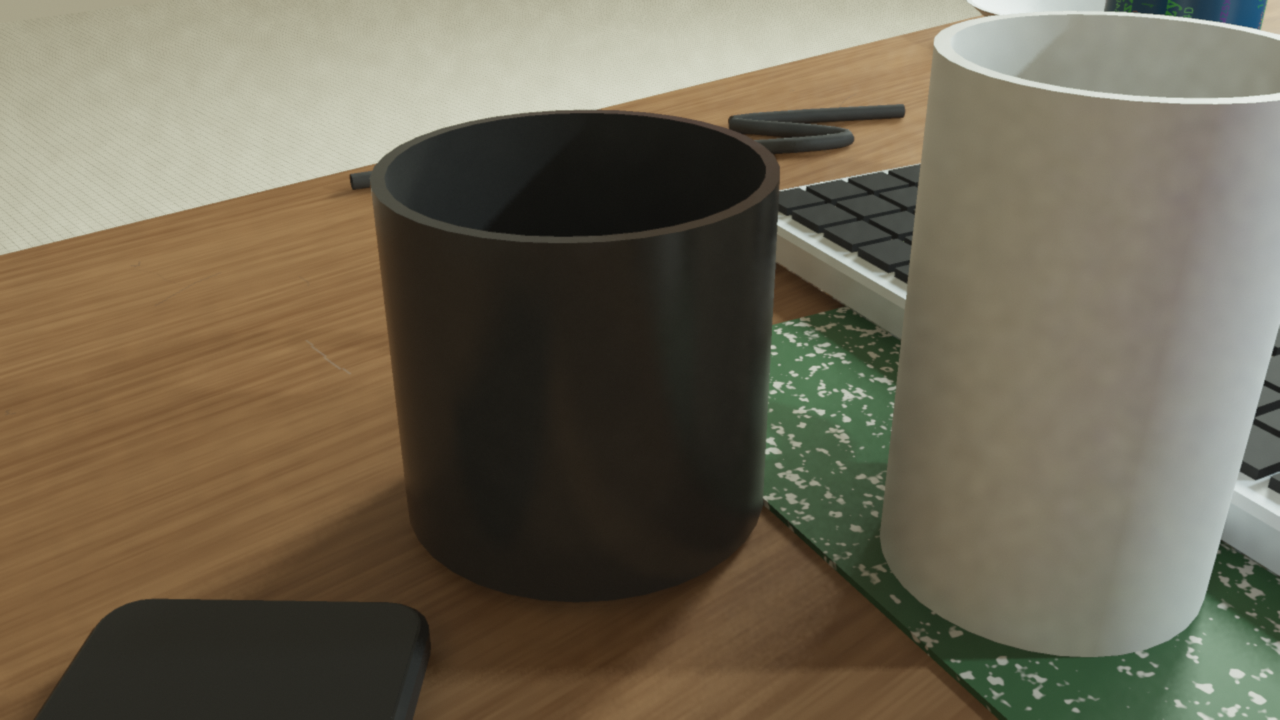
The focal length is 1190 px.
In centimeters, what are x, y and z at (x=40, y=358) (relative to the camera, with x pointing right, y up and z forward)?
(-18.2, 0.0, 35.9)

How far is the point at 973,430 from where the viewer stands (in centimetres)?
22.7

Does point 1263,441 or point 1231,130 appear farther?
point 1263,441

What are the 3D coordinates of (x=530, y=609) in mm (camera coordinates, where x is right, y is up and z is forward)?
(-24, -54, 255)

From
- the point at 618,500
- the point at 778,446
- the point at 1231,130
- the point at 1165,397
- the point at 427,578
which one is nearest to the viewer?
the point at 1231,130

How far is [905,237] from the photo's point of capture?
39.2 centimetres

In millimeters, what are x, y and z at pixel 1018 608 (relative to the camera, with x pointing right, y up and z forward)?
(76, -50, 237)

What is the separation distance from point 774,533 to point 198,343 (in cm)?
19.6

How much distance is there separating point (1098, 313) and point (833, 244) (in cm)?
19.3

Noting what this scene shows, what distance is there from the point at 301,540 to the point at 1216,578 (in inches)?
8.13

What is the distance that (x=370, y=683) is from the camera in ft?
0.73

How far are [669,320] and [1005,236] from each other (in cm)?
6.3

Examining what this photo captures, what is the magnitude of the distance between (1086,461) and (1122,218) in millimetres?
47

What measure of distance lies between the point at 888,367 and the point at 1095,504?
0.424ft

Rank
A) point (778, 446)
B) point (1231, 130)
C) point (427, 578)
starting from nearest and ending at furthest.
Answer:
point (1231, 130) < point (427, 578) < point (778, 446)

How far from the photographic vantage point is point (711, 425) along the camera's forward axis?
0.25 meters

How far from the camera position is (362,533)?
280 millimetres

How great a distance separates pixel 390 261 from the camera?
240 millimetres

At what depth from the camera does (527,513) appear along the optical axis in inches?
9.64

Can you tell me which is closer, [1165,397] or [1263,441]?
[1165,397]

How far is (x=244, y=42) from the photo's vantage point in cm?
379.6

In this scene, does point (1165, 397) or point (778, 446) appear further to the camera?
point (778, 446)

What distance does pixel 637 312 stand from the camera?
0.736 ft
